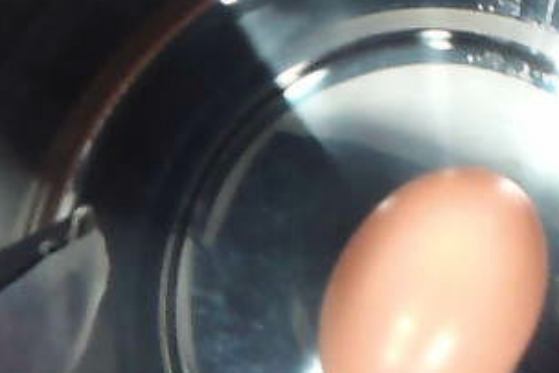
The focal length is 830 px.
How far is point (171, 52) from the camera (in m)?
0.211
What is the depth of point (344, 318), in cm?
17.0
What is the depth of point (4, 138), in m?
0.180
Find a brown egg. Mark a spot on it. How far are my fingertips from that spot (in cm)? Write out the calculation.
Where the fingertips would meet: pixel (394, 232), depth ≈ 13.4 cm
Brown egg: pixel (434, 300), depth ≈ 16.2 cm
Ahead = object depth − fingertip depth = 16.2 − 13.4 = 2.8 cm
Right of the fingertips ≈ 0.8 cm
Down from the fingertips ≈ 1.9 cm
Distance = √(ahead² + right² + down²) = √(2.8² + 0.8² + 1.9²) = 3.5 cm
